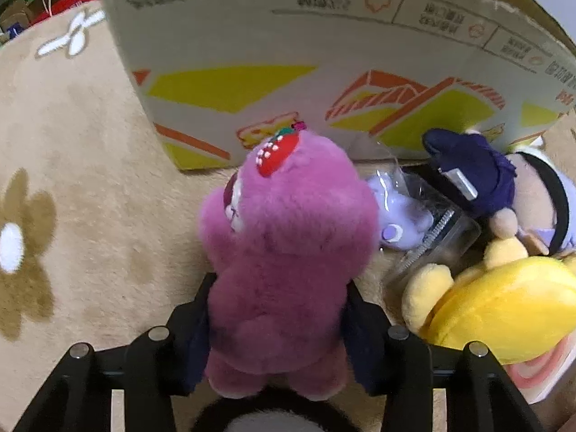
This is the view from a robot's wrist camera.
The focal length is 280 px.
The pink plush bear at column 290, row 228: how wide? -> About 0.058 m
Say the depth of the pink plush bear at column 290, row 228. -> About 0.087 m
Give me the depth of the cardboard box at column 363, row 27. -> About 0.066 m
